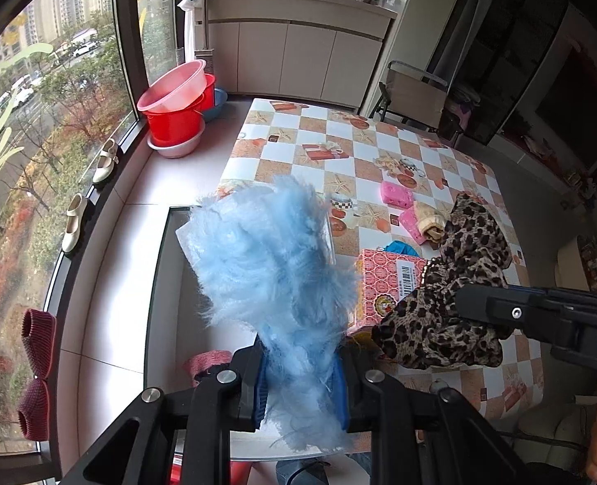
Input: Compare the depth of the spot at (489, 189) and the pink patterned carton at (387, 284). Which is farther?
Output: spot at (489, 189)
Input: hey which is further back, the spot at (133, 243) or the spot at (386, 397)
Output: spot at (133, 243)
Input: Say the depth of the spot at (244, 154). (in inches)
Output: 19.4
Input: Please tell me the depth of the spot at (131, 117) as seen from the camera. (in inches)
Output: 41.6
